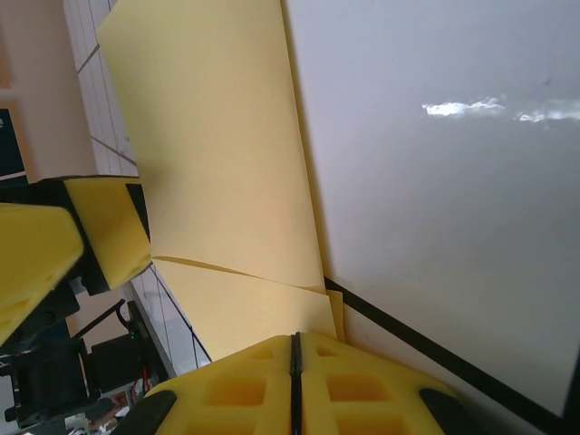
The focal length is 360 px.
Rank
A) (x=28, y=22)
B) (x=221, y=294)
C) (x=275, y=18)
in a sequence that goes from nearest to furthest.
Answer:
(x=275, y=18) → (x=221, y=294) → (x=28, y=22)

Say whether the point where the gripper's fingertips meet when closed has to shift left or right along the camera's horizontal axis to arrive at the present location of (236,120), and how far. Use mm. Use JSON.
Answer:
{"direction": "left", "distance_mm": 17}

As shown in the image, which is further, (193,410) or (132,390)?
(132,390)

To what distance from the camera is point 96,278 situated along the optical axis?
177 millimetres

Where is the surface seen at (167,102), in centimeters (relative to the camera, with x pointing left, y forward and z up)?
(4.6, 13.3, 4.4)

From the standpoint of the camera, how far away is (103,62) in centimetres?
32.6

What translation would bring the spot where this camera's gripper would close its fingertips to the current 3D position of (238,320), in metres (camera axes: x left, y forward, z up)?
(0.021, 0.039, -0.002)

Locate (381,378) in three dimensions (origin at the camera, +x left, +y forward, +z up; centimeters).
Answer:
(-1.8, 6.8, -3.0)

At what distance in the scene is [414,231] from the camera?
2.51 inches

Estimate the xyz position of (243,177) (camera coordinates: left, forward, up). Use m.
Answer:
(0.014, 0.108, 0.013)

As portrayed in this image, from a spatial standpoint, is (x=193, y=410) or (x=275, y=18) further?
(x=275, y=18)

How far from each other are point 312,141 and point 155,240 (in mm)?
103

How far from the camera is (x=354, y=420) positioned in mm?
56

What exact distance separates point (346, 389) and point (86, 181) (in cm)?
15.1

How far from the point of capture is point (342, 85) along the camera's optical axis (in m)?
0.071

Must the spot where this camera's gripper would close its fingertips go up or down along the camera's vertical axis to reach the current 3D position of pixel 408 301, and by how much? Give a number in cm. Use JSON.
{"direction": "up", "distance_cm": 1.9}

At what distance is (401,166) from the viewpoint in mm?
63

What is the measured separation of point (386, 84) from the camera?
0.204ft

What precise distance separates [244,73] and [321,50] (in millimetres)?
30

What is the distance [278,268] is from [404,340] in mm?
43

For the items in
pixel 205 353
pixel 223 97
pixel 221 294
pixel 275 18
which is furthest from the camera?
pixel 205 353

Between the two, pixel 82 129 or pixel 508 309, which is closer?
pixel 508 309

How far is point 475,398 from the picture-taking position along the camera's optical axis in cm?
6.0

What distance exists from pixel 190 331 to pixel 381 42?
227 millimetres

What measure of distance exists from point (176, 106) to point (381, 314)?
101 millimetres

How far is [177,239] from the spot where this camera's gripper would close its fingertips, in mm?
77

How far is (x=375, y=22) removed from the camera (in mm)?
61
